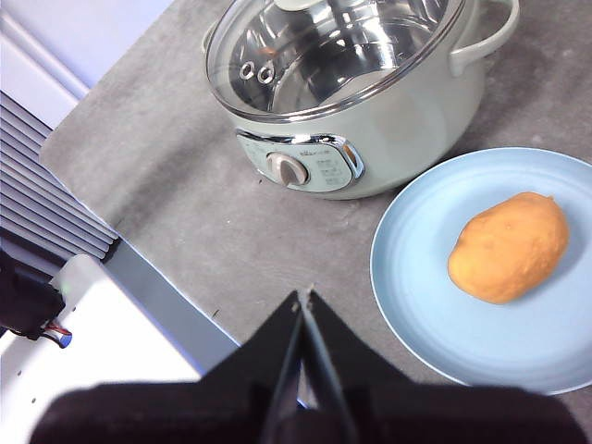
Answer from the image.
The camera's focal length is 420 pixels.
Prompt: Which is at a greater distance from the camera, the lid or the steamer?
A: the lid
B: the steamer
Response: A

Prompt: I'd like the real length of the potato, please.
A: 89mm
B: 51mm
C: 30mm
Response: A

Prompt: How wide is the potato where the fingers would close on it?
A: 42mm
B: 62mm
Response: B

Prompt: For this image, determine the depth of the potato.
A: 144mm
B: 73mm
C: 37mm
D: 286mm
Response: D

